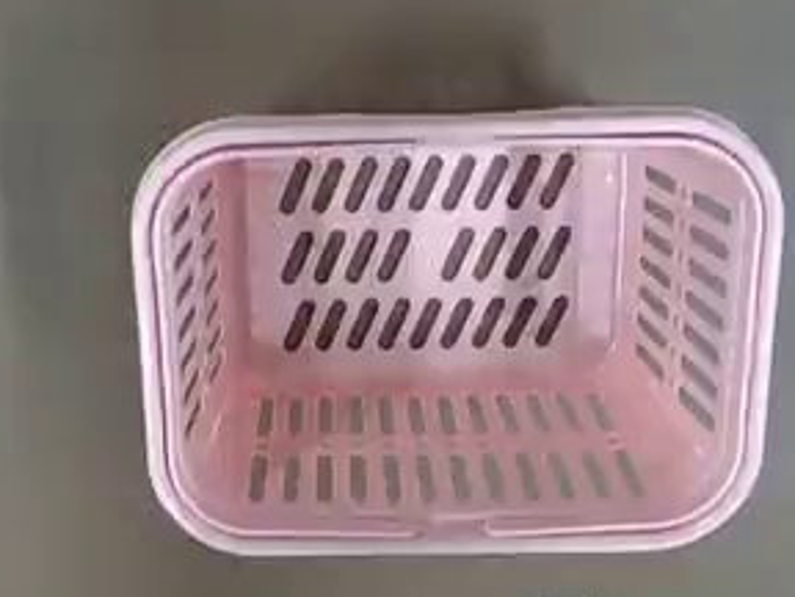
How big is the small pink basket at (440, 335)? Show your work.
True size ≈ 27.2 cm
Opposite edges: (143, 337), (772, 329)
Apparent size = √((772 − 143)² + (337 − 329)²) = 629 px
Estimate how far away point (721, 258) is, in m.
0.48
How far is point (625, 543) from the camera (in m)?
0.48
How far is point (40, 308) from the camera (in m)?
0.62
